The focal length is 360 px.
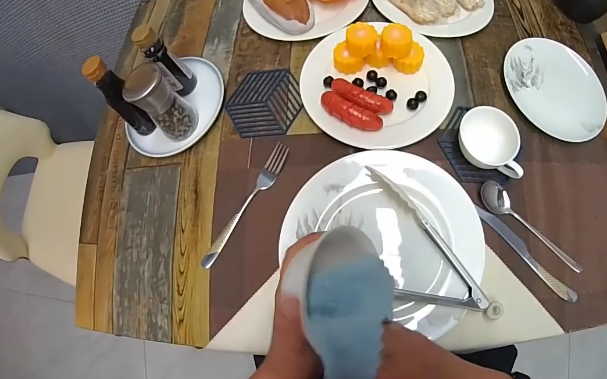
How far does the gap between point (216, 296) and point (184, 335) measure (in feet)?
0.249

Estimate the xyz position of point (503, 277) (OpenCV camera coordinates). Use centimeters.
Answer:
(25.9, 11.4, 40.5)

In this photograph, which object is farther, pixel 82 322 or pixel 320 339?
pixel 82 322

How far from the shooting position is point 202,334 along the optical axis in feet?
1.476

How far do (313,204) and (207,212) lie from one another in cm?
15.7

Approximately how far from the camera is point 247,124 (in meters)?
0.536

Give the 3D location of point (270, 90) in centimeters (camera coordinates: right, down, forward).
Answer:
(-5.4, -15.5, 54.9)

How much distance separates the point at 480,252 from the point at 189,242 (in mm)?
394

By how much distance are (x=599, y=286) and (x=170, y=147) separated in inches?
26.97

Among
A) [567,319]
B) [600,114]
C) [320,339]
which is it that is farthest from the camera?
[600,114]

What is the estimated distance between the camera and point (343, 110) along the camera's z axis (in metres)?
0.477

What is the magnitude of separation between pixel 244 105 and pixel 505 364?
0.653 metres

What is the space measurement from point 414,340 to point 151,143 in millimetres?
482

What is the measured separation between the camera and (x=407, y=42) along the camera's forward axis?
0.458 m

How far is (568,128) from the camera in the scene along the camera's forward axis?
0.445 m

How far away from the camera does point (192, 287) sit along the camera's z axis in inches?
18.70

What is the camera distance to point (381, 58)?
1.628 feet

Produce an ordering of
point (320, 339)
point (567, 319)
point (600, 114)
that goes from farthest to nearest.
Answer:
1. point (600, 114)
2. point (567, 319)
3. point (320, 339)

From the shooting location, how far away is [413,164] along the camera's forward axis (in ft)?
1.507

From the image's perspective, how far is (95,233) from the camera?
20.92 inches

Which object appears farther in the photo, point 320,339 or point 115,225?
point 115,225

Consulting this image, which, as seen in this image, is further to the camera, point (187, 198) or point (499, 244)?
point (187, 198)

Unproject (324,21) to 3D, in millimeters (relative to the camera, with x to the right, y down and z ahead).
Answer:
(30, -284, 562)
